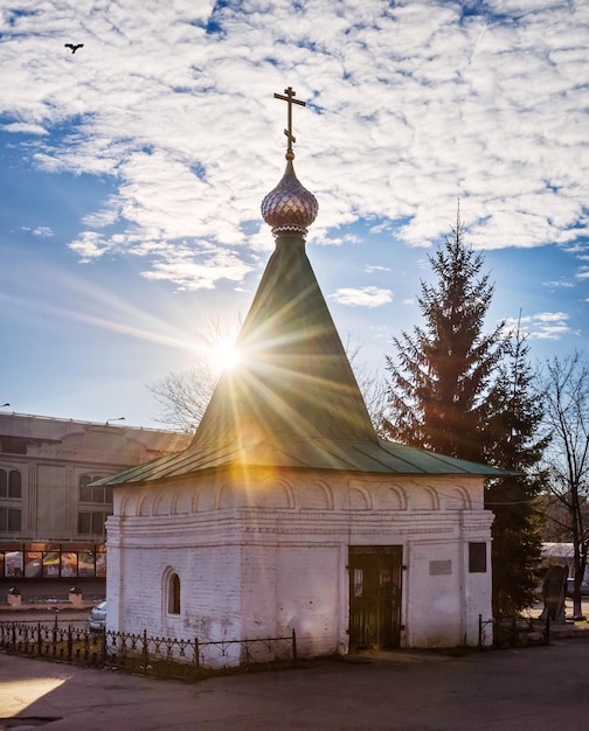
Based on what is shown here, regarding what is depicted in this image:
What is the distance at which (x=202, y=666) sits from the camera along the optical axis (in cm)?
1555

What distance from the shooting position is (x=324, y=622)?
16172 mm

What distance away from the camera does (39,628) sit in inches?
711

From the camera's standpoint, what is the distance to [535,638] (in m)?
19.1

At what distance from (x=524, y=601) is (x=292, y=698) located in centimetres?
1369

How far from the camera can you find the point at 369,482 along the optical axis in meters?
17.0

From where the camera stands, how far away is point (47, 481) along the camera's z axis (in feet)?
152

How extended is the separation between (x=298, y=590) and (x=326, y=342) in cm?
529

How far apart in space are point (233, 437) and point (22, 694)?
651 cm

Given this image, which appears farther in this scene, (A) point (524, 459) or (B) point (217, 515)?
(A) point (524, 459)

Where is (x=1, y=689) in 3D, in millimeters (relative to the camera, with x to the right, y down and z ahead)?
(-4080, 4520, 13555)

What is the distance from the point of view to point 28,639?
20.5 metres

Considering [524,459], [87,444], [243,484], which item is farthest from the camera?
[87,444]

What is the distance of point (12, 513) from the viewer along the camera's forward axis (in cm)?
4512

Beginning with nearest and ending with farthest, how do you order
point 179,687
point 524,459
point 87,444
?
1. point 179,687
2. point 524,459
3. point 87,444

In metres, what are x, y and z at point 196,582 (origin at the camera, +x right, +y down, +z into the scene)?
(-1.67, 3.72, 16.69)

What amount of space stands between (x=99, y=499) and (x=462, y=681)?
3656 centimetres

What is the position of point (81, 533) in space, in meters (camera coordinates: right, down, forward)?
(-10.34, 8.13, 47.16)

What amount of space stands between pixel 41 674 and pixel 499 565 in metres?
12.7

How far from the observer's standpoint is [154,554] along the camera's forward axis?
18.2 meters

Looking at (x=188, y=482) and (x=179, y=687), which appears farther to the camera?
(x=188, y=482)

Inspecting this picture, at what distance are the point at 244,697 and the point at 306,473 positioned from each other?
184 inches

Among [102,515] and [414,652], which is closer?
[414,652]
